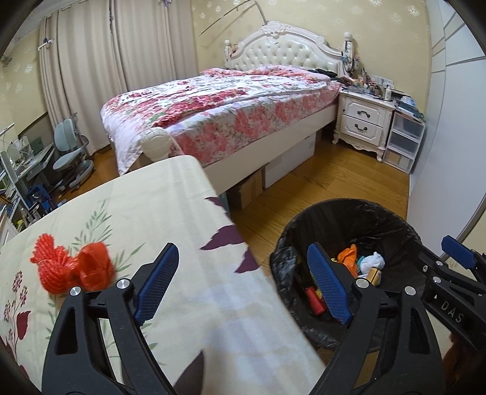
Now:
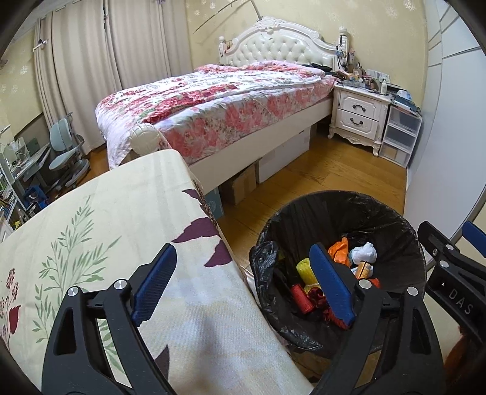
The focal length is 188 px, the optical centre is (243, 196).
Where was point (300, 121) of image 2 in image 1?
[306, 127]
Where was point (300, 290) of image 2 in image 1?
[312, 292]
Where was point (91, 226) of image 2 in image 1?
[110, 232]
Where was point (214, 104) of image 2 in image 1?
[224, 109]
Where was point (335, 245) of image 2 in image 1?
[344, 251]
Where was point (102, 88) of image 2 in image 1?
[107, 89]
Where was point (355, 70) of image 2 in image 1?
[359, 75]
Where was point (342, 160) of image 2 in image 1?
[346, 166]
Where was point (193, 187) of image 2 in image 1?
[215, 194]
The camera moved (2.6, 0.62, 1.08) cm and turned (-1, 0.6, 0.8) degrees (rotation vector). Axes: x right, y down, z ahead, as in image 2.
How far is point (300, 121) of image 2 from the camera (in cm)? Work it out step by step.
Match in image 1: (306, 127)
Lens distortion: too large to triangulate
Depth by eye ~ 117.0 cm
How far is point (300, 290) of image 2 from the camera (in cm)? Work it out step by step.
Match in image 1: (312, 292)
Lens distortion: too large to triangulate
Depth by eye ~ 25.1 cm
